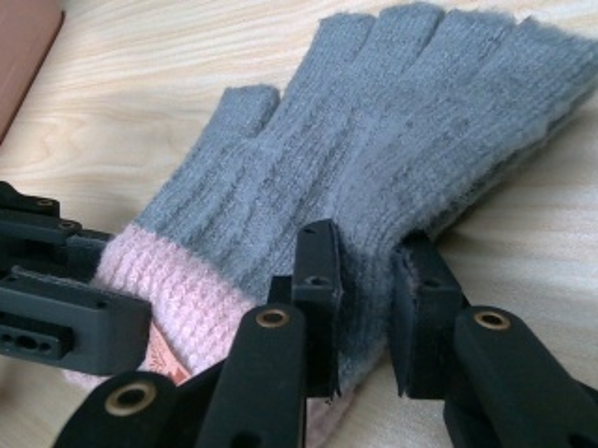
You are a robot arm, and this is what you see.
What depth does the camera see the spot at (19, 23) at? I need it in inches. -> 13.1 in
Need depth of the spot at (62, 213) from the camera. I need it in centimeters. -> 23.9 cm
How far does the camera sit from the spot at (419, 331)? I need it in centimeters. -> 7.0 cm
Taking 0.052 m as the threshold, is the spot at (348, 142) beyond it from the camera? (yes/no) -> yes
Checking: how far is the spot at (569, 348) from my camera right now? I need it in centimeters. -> 8.6 cm
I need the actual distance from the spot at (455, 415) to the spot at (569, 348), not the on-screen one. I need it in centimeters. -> 3.8 cm
